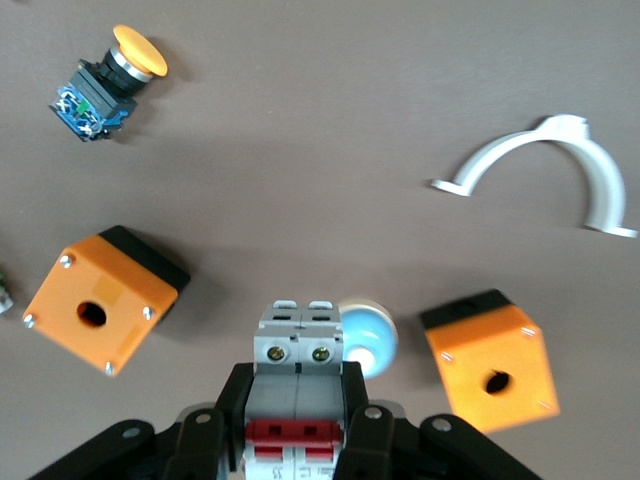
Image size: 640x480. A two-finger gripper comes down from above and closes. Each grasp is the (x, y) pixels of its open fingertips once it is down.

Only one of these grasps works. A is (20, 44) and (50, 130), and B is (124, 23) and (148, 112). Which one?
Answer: B

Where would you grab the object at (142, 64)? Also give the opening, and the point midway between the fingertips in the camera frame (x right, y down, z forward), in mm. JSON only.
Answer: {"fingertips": [[86, 53], [147, 119]], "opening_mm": 60, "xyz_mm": [-149, -112, 279]}

